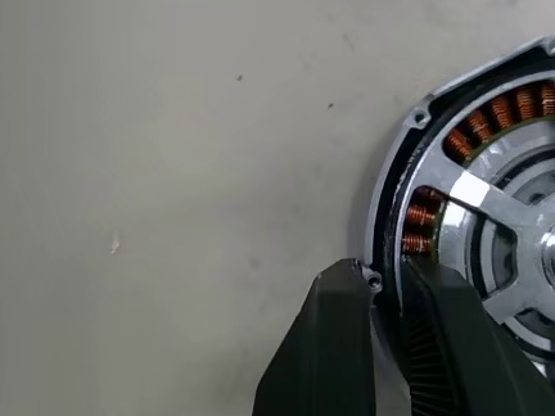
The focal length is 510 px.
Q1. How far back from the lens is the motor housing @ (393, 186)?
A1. 10.3 centimetres

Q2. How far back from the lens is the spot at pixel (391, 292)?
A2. 9.8 centimetres

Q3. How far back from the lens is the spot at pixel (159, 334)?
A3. 11.2 centimetres

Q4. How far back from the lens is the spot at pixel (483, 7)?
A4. 12.9 centimetres

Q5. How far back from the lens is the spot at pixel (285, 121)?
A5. 11.9 centimetres

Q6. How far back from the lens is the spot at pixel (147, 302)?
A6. 11.2 centimetres

